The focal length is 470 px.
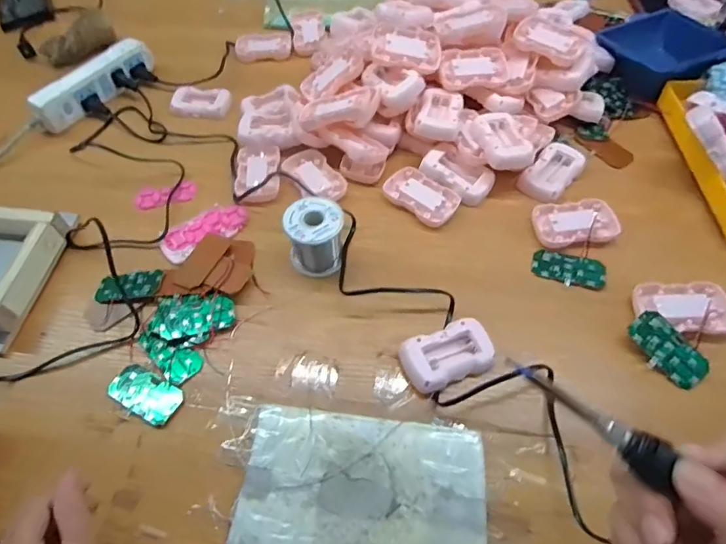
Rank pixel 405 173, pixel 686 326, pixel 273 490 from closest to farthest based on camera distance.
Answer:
pixel 273 490
pixel 686 326
pixel 405 173

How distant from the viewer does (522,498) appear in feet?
1.302

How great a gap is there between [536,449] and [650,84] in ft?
1.727

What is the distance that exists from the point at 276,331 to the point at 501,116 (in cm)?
37.3

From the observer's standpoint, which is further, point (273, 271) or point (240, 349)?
point (273, 271)

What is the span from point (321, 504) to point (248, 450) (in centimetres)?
7.8

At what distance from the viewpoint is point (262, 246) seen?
1.794 feet

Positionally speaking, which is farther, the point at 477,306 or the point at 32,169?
the point at 32,169

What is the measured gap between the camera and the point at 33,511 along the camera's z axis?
1.064 feet

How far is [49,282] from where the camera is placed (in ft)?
1.704

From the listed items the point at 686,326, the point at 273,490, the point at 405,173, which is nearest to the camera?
the point at 273,490

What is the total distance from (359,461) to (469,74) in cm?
47.5

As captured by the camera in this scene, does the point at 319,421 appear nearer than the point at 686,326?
Yes

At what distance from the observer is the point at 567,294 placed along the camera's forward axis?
505mm

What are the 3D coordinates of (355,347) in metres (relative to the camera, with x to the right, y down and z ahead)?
(-0.008, 0.075, 0.477)

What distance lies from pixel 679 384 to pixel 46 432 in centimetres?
58.7

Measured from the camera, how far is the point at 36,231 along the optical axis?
506 millimetres

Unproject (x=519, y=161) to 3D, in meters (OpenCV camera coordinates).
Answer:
(0.181, -0.128, 0.552)

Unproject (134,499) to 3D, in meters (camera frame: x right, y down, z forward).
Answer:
(-0.193, 0.192, 0.396)

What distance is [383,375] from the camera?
45.8 cm

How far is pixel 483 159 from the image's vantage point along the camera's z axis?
0.570 metres

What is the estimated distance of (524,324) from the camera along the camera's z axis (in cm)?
49.9

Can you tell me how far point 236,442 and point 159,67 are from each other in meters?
0.616
